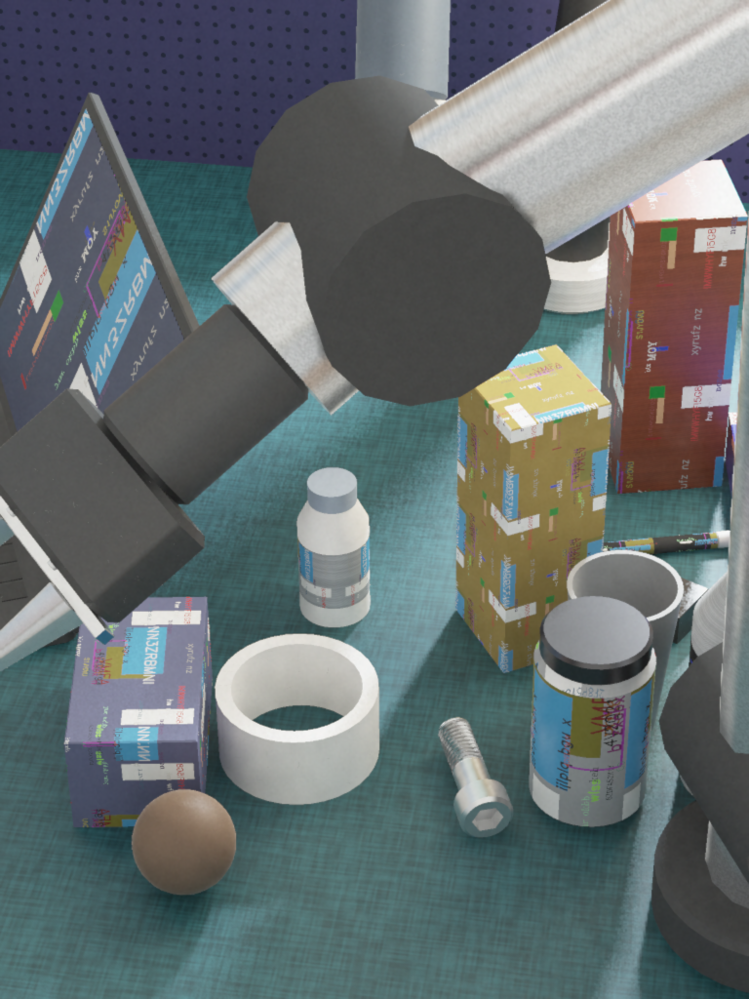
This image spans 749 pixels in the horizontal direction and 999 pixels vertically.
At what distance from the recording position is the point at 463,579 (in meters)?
1.489

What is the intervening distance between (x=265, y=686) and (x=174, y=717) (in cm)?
10.0

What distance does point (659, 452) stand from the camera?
159.4 cm

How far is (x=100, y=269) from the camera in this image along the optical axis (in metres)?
1.564

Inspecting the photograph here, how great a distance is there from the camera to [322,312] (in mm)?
972

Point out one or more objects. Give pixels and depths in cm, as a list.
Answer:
- box [139, 711]: 134.5 cm

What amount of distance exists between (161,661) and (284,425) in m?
0.338

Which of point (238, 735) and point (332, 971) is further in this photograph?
point (238, 735)

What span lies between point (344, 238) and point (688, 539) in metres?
0.641

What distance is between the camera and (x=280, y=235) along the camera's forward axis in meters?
1.005

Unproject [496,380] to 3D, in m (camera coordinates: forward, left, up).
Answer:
(1.398, -0.071, 0.069)

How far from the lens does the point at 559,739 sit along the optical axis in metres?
1.323

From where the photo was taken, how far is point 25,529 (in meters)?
1.027

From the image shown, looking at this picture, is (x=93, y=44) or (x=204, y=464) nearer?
(x=204, y=464)

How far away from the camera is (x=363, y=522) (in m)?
1.473

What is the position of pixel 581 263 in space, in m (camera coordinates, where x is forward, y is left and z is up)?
(1.780, -0.153, 0.174)

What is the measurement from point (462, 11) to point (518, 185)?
3.006 ft

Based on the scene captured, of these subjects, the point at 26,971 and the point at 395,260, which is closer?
the point at 395,260
